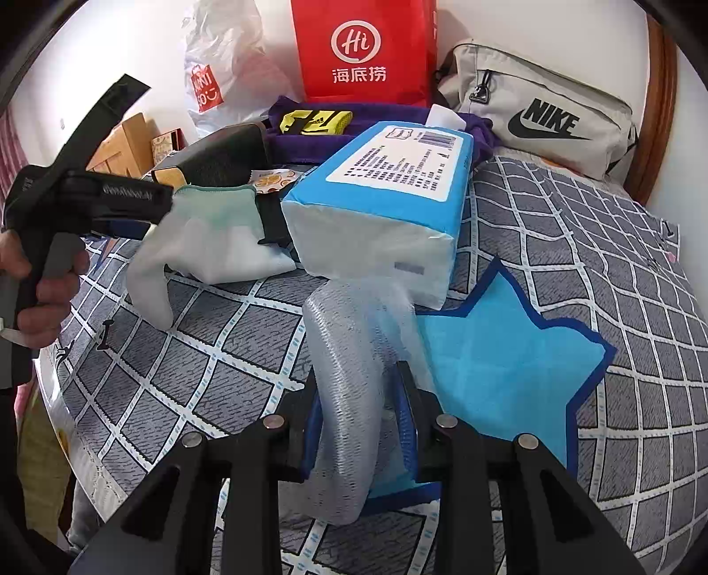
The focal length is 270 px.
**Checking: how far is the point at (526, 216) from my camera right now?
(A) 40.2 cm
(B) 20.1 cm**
B

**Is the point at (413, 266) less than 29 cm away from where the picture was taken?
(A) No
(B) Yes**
B

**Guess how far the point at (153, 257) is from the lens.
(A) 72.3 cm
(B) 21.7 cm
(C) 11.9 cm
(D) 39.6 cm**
C

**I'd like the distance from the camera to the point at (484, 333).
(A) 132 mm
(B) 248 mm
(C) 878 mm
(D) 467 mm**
A

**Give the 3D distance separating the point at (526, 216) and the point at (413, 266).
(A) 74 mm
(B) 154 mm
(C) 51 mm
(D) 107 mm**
B

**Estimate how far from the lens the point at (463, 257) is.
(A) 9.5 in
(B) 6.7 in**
B

